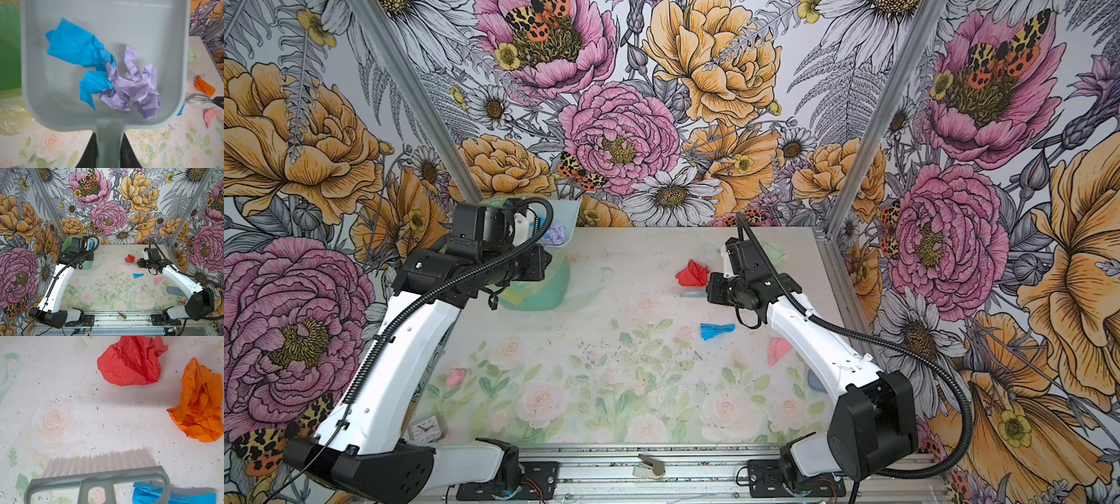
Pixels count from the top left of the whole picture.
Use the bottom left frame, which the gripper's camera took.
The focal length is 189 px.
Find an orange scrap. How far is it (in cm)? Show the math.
Pixel: (199, 402)
Edge pixels: (188, 437), (216, 374)
Apparent size = sqrt((216 - 188)^2 + (437 - 374)^2) = 69 px
True size ≈ 8.4 cm
Depth = focal length * true size / apparent size = 189 * 8.4 / 69 = 23.0 cm
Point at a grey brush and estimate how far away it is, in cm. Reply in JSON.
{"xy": [95, 478], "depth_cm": 13.4}
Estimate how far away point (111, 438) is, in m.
0.29
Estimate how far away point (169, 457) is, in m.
0.26
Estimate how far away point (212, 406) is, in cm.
22.6
